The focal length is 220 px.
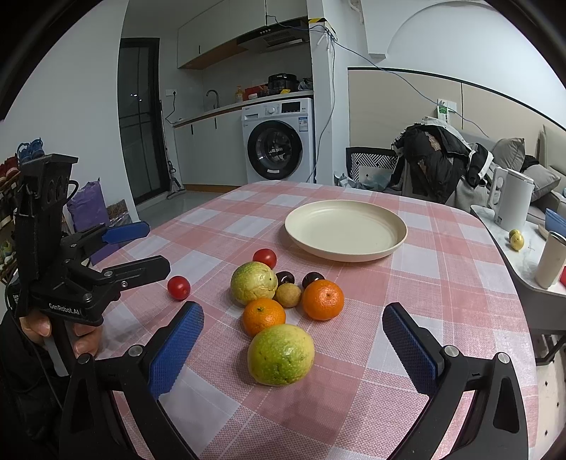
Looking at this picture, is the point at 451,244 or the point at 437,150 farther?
the point at 437,150

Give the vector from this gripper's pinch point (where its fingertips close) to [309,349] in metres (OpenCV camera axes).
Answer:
(0.010, 0.036, 0.006)

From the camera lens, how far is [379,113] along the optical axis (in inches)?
52.58

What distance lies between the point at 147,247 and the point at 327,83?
4.455ft

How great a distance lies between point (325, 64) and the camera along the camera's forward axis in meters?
1.003

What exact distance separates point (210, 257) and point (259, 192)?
0.282 metres

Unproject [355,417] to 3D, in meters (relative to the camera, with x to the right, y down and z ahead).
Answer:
(0.040, 0.112, 0.102)

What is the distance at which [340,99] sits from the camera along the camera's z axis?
1246 millimetres

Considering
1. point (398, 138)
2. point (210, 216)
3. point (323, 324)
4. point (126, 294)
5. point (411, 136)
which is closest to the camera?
point (323, 324)

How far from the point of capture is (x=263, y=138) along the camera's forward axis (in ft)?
4.641

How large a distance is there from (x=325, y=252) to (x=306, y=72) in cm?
179.0

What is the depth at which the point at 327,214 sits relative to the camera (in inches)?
14.37

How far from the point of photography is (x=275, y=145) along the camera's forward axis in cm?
148.8

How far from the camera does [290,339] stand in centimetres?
13.6

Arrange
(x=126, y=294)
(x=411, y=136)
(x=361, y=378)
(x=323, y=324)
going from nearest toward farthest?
(x=361, y=378) < (x=323, y=324) < (x=126, y=294) < (x=411, y=136)

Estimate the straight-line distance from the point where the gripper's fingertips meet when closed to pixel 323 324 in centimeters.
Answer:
6.2

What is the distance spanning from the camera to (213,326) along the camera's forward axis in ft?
0.575

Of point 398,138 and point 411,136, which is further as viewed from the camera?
point 398,138

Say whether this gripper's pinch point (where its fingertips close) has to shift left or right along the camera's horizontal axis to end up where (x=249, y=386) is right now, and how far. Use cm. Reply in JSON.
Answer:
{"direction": "left", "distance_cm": 3.1}

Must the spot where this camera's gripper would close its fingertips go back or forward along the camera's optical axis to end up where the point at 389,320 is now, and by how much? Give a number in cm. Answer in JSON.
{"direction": "back", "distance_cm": 3.6}

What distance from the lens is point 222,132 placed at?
1.600m

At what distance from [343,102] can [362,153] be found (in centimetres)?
44.0

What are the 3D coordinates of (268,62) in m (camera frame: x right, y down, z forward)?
(-0.214, -1.621, 1.411)

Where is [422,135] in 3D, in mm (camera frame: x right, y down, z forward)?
(678, -567, 877)

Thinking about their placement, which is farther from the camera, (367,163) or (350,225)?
(367,163)

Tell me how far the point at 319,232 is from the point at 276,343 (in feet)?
0.683

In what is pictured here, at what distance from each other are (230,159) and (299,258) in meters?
1.720
